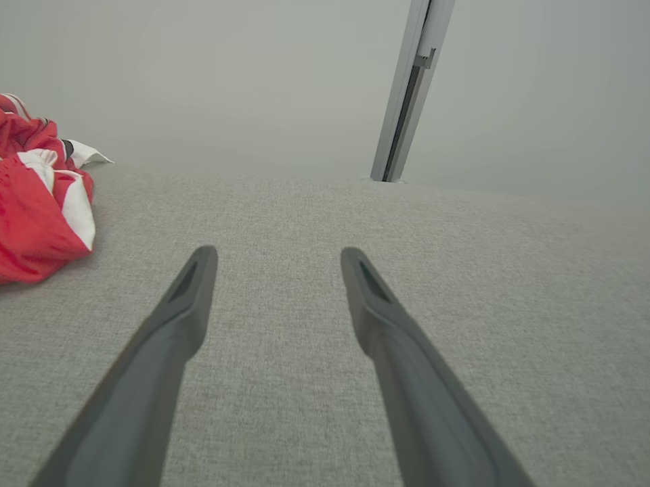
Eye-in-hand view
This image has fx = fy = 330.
point (532,117) range from camera: 692 mm
point (28,370) camera depth: 159 mm
range point (28,370) to point (602,271): 433 mm
point (71,319) depth from viewpoint: 187 mm
camera-to-point (602,271) distance: 309 mm
d(point (532,117), point (71,319)): 822 mm
